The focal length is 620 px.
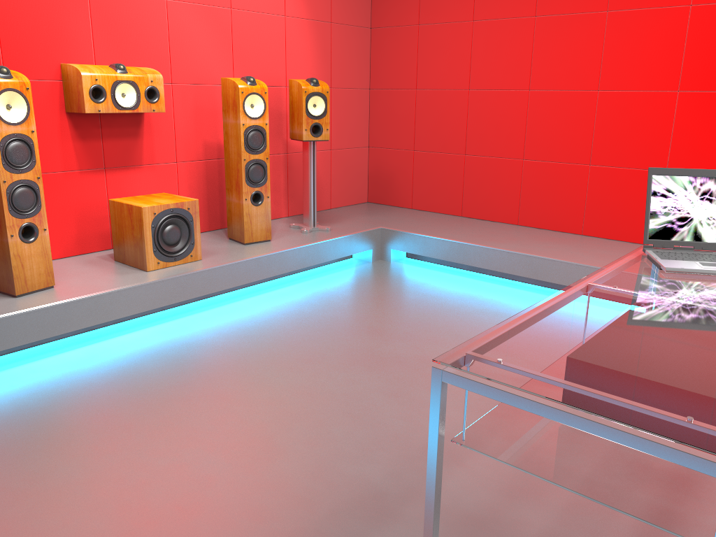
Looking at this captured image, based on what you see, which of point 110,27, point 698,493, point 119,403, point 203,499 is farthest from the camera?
point 110,27

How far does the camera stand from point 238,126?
383cm

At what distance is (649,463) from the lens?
1.27m

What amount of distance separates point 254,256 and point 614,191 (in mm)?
2482

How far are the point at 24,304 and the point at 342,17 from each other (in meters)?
3.39

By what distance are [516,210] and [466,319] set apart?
1614 mm

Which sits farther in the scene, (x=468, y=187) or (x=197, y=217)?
(x=468, y=187)

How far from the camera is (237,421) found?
2.35 m

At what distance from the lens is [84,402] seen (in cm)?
248

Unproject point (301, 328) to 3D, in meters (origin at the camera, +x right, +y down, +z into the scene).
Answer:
(-0.30, 0.32, 3.28)

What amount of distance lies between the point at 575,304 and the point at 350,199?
13.3 feet

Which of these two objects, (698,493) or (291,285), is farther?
(291,285)

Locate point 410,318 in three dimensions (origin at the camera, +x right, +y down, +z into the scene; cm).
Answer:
(29, 28, 346)

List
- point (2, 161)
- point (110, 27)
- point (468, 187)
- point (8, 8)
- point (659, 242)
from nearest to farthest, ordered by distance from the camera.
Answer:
point (659, 242) → point (2, 161) → point (8, 8) → point (110, 27) → point (468, 187)

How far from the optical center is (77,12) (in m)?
3.44

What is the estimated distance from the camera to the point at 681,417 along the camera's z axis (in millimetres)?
1029

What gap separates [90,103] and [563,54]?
3.08 meters

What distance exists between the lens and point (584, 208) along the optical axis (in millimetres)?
4415

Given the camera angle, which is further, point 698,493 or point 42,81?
point 42,81

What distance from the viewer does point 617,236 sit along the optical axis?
14.1 ft

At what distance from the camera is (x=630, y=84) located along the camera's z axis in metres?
4.06

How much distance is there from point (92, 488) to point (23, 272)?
4.66 ft

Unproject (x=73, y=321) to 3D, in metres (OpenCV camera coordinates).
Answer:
(-1.35, 0.25, 2.93)
